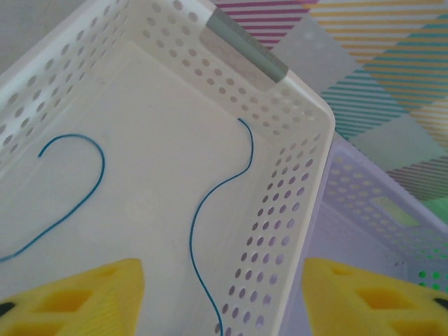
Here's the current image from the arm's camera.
On which side, left or right, of the fingers is the white basket @ <297, 176>?
[1] left
[2] right
2

The white basket @ <297, 176> — how far ahead of the fingertips along the approach axis?
[1] 15.0 centimeters
[2] 9.2 centimeters
1

